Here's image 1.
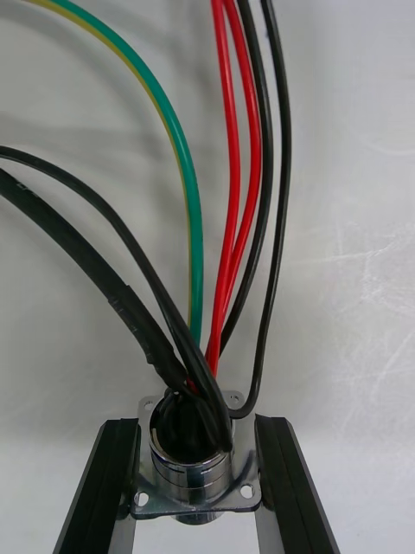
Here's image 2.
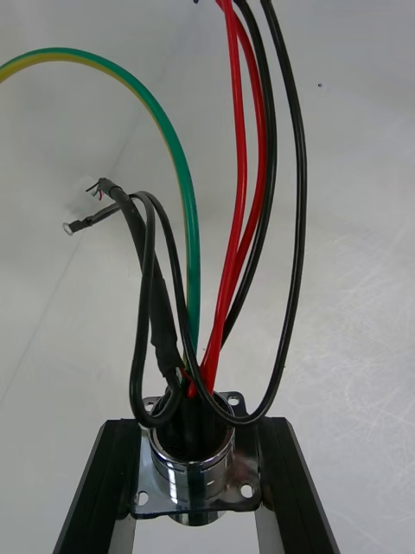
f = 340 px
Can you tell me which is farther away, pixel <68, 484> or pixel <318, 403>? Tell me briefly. Of pixel <68, 484> and pixel <318, 403>, the one farther from the camera is pixel <68, 484>.
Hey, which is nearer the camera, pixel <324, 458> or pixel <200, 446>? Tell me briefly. Comparing how far pixel <324, 458> and pixel <200, 446> are from the camera, the nearer is pixel <200, 446>.
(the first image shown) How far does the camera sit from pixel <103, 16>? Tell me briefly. From where the picture was taken, pixel <103, 16> is about 3.3 inches away.
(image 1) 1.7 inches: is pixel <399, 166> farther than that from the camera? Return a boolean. true
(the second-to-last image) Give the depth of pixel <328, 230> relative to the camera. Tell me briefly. Pixel <328, 230> is at a depth of 3.7 inches.
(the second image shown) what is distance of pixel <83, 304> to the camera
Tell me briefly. Pixel <83, 304> sits 9.4 inches from the camera.
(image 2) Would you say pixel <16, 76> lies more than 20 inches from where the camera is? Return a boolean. false
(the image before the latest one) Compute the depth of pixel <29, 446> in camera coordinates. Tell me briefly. In camera coordinates, pixel <29, 446> has a depth of 4.7 inches.
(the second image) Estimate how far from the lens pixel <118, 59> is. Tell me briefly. Pixel <118, 59> appears at a camera distance of 8.3 inches.
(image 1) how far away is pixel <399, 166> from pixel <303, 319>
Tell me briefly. The distance separating pixel <303, 319> and pixel <399, 166> is roughly 2.0 inches.
